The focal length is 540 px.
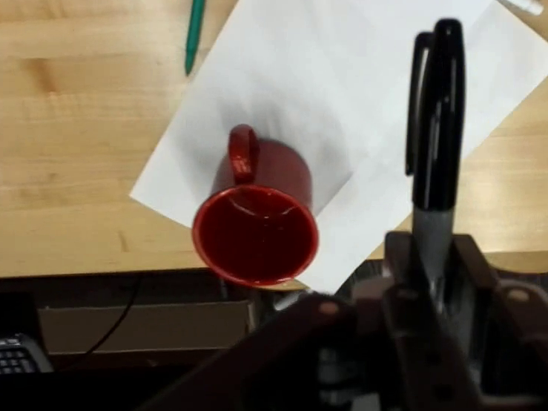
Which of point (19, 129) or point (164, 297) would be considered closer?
point (19, 129)

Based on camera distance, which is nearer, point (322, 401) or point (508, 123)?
point (322, 401)

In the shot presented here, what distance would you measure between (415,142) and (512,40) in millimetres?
274

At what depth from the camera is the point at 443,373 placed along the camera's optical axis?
0.292 ft

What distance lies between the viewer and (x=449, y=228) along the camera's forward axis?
15.3 centimetres

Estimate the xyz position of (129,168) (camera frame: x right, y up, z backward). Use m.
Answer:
(-0.118, 0.030, -0.469)

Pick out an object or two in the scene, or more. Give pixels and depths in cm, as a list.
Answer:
- green pencil (199,12): 38.3 cm
- black marker (438,116): 14.3 cm
- mug (257,234): 44.0 cm

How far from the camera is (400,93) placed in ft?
1.322

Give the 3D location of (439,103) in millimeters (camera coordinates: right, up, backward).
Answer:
(44, 27, -142)

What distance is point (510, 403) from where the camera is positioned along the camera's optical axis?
9.0 cm

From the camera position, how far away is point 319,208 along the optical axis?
46.5cm

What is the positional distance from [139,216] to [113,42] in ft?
0.508

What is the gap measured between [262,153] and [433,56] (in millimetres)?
275

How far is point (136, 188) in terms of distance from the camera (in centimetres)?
47.7

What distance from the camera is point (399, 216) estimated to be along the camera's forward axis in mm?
463

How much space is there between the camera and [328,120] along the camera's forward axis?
420 millimetres

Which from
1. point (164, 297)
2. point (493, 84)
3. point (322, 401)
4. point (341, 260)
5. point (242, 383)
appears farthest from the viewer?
point (164, 297)

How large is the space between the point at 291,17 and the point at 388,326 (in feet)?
1.022
